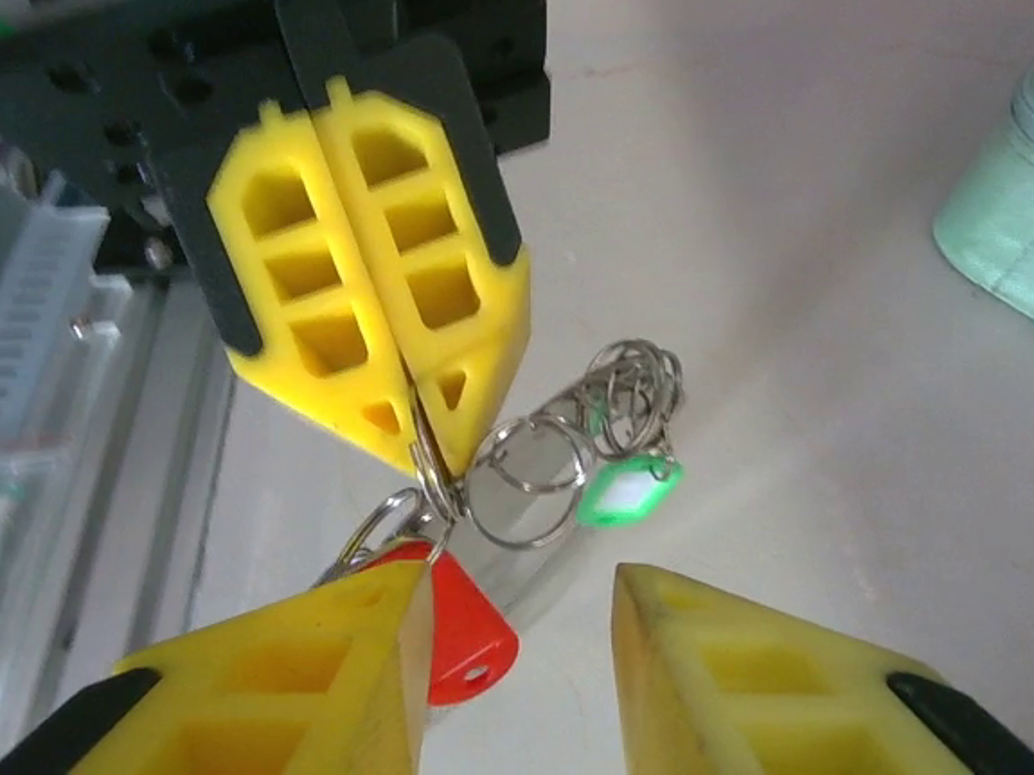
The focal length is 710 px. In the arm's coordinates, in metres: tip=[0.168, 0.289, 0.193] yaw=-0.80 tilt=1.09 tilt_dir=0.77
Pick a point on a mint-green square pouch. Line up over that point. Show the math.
Mint-green square pouch: at (1015, 222)
Where the gripper would land: (510, 750)
Gap right in the picture ≈ 0.230 m
Gap up in the picture ≈ 0.212 m
Picture right, in the arm's axes = (cos(yaw), sin(yaw)) = (cos(-0.80), sin(-0.80)) = (0.697, -0.717)
Picture up, in the arm's axes = (-sin(yaw), cos(yaw)) = (0.717, 0.697)
Move = gap right · picture right + gap up · picture up = 0.230 · (0.697, -0.717) + 0.212 · (0.717, 0.697) = (0.312, -0.017) m
New position = tip + move = (0.168, 0.289) + (0.312, -0.017) = (0.480, 0.272) m
Distance to move = √(0.312² + (-0.017)²) = 0.312 m
Lined up before the move (within 0.02 m)? 0.312 ≥ 0.02, so no
